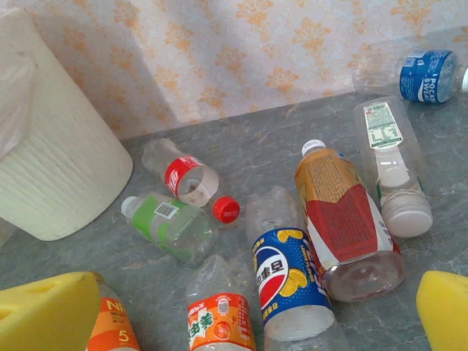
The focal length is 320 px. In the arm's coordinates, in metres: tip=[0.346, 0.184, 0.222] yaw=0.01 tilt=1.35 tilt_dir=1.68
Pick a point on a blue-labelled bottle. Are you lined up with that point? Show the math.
Blue-labelled bottle: pixel (429, 76)
Spot straight below the gripper: below the image
Error right in the image ≈ 0.157 m
Error up in the image ≈ 0.309 m
Image right, in the arm's axes = (cos(yaw), sin(yaw)) = (cos(0.01), sin(0.01)) = (1.000, 0.010)
Image up, in the arm's axes = (-sin(yaw), cos(yaw)) = (-0.010, 1.000)
Move = error right × image right + error up × image up = 0.157 × (1.000, 0.010) + 0.309 × (-0.010, 1.000) = (0.154, 0.311) m
Goal = tip + move = (0.346, 0.184) + (0.154, 0.311) = (0.500, 0.495) m
Length of the move = √(0.154² + 0.311²) = 0.347 m
Lined up (within 0.02 m)? 0.347 ≥ 0.02, so no
